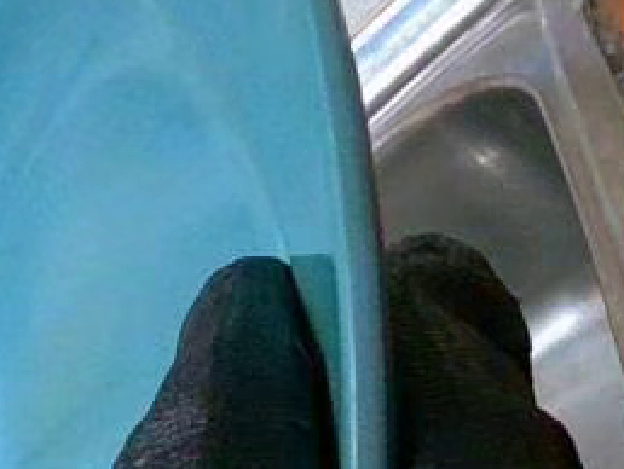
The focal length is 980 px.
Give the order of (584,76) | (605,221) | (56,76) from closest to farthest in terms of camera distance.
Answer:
(56,76)
(605,221)
(584,76)

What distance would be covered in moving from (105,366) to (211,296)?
81 millimetres

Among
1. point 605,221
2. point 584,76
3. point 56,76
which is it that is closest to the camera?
point 56,76

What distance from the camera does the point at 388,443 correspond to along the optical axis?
0.222 feet

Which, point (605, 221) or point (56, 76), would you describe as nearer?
point (56, 76)

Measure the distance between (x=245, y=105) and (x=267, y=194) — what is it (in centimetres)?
1.2

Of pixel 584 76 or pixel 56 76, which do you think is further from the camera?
pixel 584 76

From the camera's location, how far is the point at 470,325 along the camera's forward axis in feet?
0.265

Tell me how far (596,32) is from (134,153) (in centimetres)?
27.4

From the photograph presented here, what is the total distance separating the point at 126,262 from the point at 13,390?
57mm

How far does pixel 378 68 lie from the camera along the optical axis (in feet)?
1.738

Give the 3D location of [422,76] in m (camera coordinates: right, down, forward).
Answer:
(0.055, -0.082, 0.501)

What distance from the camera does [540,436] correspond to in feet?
0.223

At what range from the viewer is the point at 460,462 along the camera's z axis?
0.065m

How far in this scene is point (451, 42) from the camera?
49.9cm

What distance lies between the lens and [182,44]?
138mm

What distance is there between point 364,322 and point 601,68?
0.318 m

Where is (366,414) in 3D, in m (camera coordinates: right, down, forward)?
(0.004, 0.012, 0.068)

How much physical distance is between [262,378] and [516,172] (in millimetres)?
401

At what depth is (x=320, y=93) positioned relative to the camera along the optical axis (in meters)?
0.074

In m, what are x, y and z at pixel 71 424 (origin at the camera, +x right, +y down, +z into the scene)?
(-0.044, 0.034, 0.173)

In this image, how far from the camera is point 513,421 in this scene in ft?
0.224
